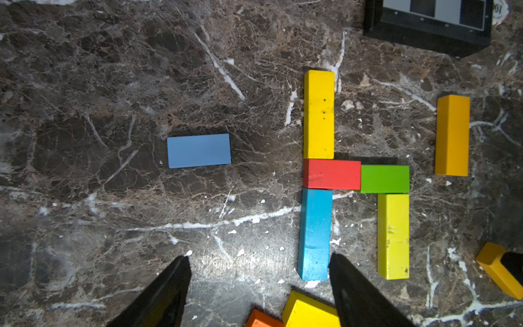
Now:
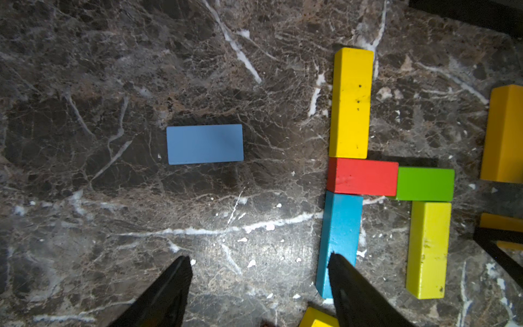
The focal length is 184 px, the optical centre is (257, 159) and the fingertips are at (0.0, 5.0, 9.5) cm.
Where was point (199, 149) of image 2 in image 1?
[194, 155]
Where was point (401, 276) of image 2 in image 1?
[372, 261]
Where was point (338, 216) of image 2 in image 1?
[312, 208]
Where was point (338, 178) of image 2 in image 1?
[310, 176]
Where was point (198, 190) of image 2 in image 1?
[194, 189]
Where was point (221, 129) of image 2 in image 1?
[212, 138]
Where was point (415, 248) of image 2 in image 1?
[381, 235]
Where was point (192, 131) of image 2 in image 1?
[188, 140]
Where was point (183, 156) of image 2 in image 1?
[180, 161]
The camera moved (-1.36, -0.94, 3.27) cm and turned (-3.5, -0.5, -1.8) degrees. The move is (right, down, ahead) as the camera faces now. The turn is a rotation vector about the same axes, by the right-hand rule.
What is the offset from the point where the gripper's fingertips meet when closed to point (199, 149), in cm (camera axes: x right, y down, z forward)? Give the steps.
In image 1: (194, 155)
Lens distortion: small
With the camera's turn undone = (194, 155) rotated by (3.5, 0.5, 1.8) degrees = (196, 142)
Shift in y = 142 - 149 = -7 px, too small to triangulate
Estimated depth: about 14.9 cm
Right of the camera = (x - centre x) * depth / focal length = (199 - 257) * 14.9 / 184 = -4.7 cm
Down from the camera = (y - centre y) * depth / focal length = (149 - 159) * 14.9 / 184 = -0.8 cm
Offset = (right, down, depth) - fingertips = (-4.7, -0.8, 14.9) - (0.0, 5.0, 9.5) = (-4.7, -5.8, 5.4) cm
Between the fingers? no
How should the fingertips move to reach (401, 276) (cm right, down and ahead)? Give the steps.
In image 1: (372, 261)
Lens distortion: small
With the camera's turn undone = (372, 261) rotated by (3.5, 0.5, 1.8) degrees = (368, 251)
Shift in x = 368 - 401 = -33 px
Pixels from centre = 368 - 257 = 111 px
Depth = (focal length * move right - pixels from centre * move ahead) / shift = (184 * (-1.36) - 111 * 3.27) / (-33) = (-250.24 - 362.97) / (-33) = -613.21 / (-33) = 18.6 cm
Right of the camera: about 14.6 cm
Down from the camera: about 11.2 cm
Offset = (right, down, depth) - fingertips = (14.6, 11.2, 18.6) - (0.0, 5.0, 9.5) = (14.6, 6.2, 9.1) cm
Between the fingers? no
